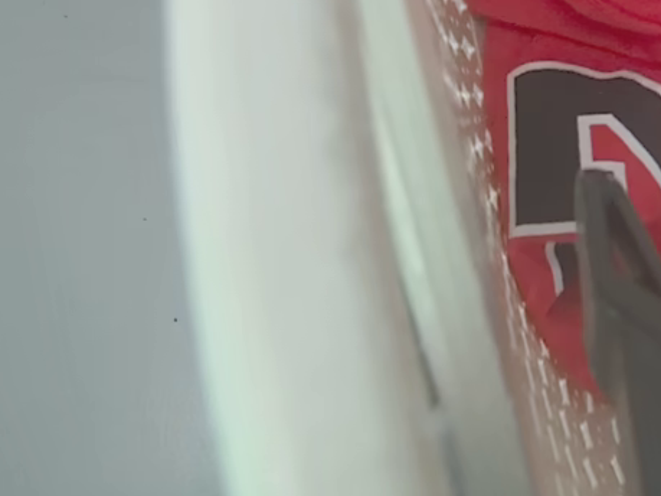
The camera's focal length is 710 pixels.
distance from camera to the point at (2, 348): 0.48 m
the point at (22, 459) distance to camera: 0.49 m
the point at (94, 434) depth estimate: 0.47 m
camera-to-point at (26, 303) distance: 0.47 m
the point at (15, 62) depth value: 0.46 m
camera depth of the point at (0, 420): 0.49 m
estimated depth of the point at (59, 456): 0.48 m
